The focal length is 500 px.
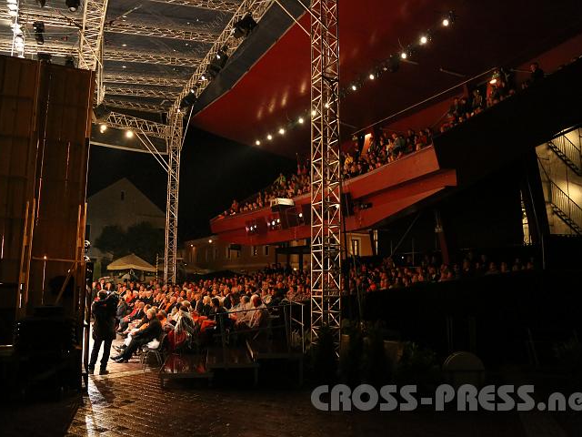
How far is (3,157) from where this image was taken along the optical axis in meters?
9.14

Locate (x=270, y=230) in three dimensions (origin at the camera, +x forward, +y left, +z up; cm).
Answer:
(2367, 96, -58)

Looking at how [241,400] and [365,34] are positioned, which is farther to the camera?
[365,34]

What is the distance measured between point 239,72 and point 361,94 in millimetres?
5117

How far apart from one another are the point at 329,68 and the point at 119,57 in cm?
1092

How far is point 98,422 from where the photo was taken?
6116mm

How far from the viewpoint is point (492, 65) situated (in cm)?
1607

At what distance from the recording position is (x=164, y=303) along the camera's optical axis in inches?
624

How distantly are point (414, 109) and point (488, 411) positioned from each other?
14.6 metres

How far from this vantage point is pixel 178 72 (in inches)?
818

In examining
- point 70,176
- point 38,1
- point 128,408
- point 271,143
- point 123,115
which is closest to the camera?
point 128,408

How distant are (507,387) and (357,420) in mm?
3251

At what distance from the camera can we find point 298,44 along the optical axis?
17220mm

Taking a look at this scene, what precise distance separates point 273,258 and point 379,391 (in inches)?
1037

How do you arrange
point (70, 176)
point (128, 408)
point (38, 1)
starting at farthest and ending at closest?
point (38, 1), point (70, 176), point (128, 408)

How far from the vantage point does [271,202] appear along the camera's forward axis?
65.7 feet

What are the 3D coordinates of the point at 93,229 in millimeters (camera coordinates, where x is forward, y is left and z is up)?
(38044, 15016, -860)

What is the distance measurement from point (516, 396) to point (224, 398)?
4478 mm

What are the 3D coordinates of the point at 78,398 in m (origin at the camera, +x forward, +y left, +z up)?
(7.39, 3.13, -2.65)

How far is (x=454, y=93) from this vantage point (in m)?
18.0

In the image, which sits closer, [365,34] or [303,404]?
[303,404]

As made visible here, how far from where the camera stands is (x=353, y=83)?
18184 millimetres

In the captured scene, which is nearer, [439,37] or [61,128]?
[61,128]
